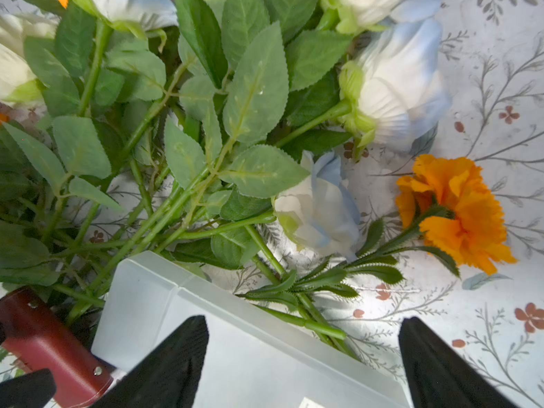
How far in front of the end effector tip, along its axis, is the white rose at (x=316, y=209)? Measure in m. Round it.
Around 0.06 m forward.
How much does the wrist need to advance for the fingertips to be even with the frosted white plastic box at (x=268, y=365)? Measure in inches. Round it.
1 in or so.
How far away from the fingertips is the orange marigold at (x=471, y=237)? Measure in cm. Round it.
The orange marigold at (x=471, y=237) is 11 cm away.
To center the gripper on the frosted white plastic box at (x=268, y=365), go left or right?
Left, judging by the image.
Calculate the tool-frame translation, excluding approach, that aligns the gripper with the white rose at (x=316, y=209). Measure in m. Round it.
Go 0.01 m right and 0.02 m up.
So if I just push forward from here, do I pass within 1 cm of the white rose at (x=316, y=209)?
no
